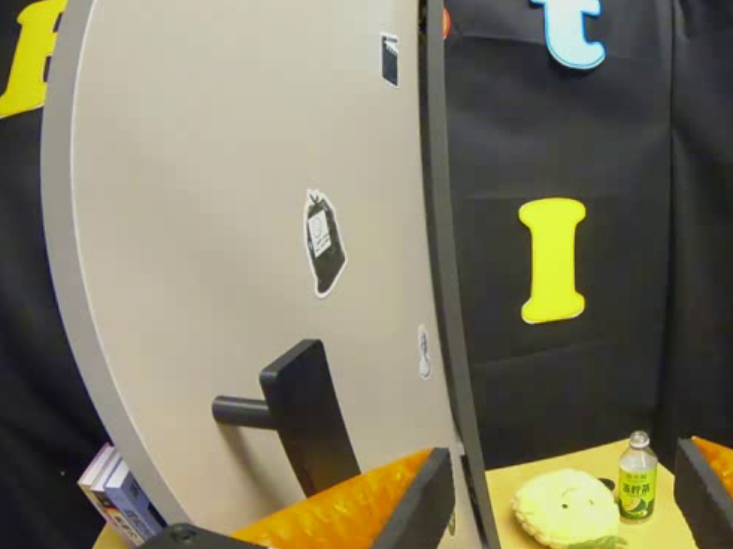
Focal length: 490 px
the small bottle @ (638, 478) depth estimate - 24 inches
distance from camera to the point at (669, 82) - 37 inches
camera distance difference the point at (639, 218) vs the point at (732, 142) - 8 inches
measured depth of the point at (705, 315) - 38 inches
